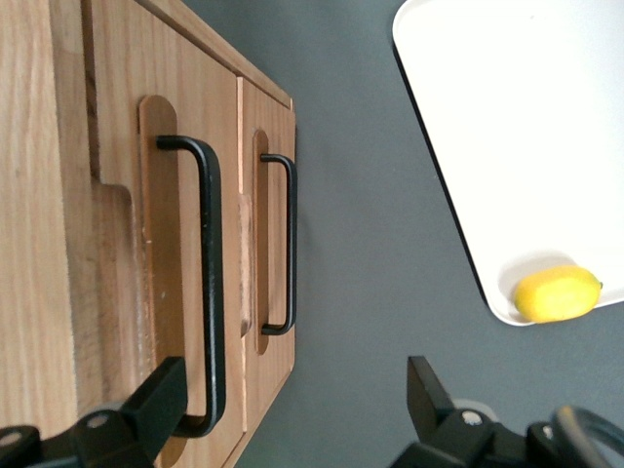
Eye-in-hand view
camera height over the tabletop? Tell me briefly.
It's 45.6 centimeters up.
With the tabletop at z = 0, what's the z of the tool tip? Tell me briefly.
The drop is 31.6 centimeters.
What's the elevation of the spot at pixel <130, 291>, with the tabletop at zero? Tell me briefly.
It's 30.2 centimeters up.
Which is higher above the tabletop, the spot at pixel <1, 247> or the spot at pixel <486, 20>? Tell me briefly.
It's the spot at pixel <1, 247>.
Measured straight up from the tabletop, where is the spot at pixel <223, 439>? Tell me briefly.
It's 20.9 centimeters up.
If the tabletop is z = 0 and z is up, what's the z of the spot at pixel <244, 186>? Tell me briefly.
It's 15.5 centimeters up.
